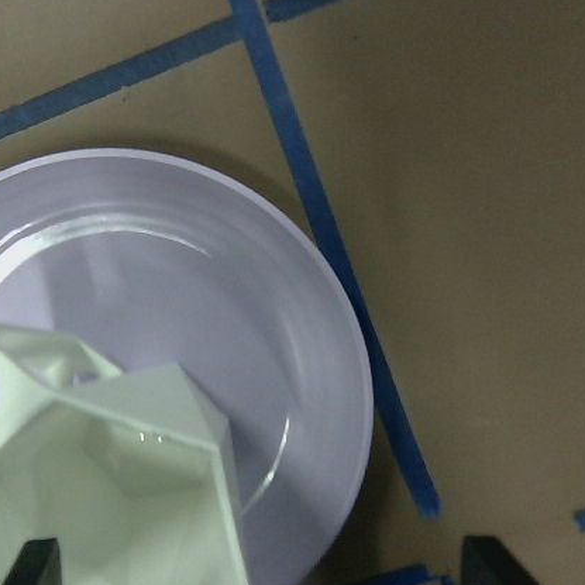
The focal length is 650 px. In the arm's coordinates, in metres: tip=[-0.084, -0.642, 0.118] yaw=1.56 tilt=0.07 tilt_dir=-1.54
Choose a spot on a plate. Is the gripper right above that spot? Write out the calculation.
Plate: pixel (143, 253)
Spot straight below the gripper: (261, 422)
Error right in the image ≈ -0.048 m
Error up in the image ≈ 0.070 m
Image right, in the arm's axes = (cos(yaw), sin(yaw)) = (cos(1.56), sin(1.56)) = (0.011, 1.000)
Image up, in the arm's axes = (-sin(yaw), cos(yaw)) = (-1.000, 0.011)
Move = error right × image right + error up × image up = -0.048 × (0.011, 1.000) + 0.070 × (-1.000, 0.011) = (-0.071, -0.047) m
Target = tip + move = (-0.084, -0.642) + (-0.071, -0.047) = (-0.155, -0.689) m
Distance to move = √((-0.071)² + (-0.047)²) = 0.085 m
Lined up (within 0.02 m)? 0.085 ≥ 0.02, so no
